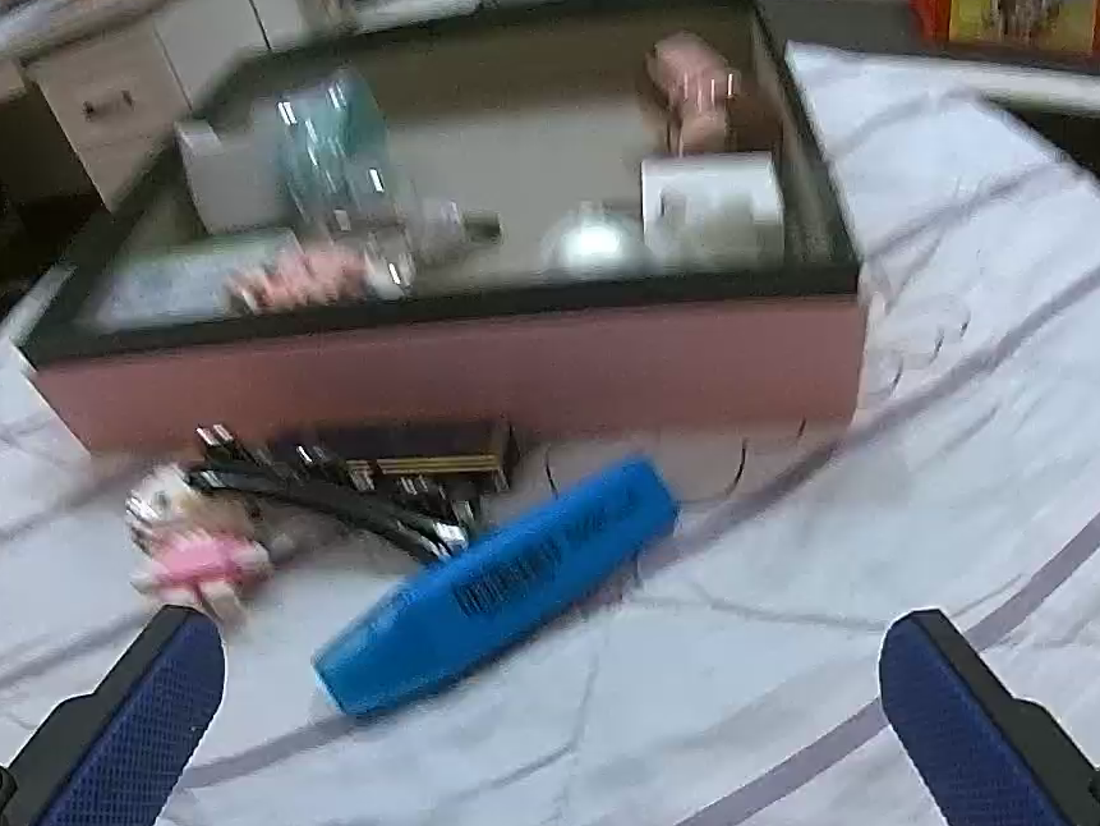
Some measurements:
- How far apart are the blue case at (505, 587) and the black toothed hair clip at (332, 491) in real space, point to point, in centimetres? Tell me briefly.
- Approximately 5.9 centimeters.
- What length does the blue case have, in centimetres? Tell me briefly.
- close to 10.3 centimeters
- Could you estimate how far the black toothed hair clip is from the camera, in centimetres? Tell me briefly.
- That's 21.4 centimeters.
